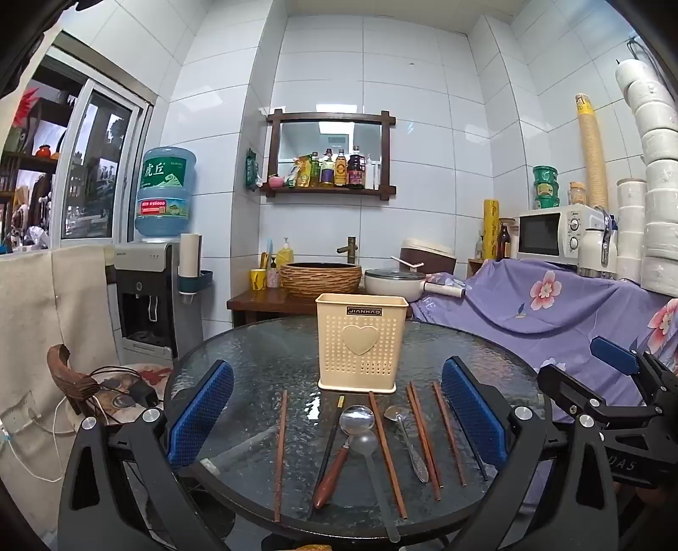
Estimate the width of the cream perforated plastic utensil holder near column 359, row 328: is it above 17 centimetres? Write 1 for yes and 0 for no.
0

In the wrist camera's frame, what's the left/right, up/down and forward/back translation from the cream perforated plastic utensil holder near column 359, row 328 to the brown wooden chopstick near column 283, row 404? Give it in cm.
11.6 centimetres to the left, then 11.7 centimetres down, then 3.3 centimetres back

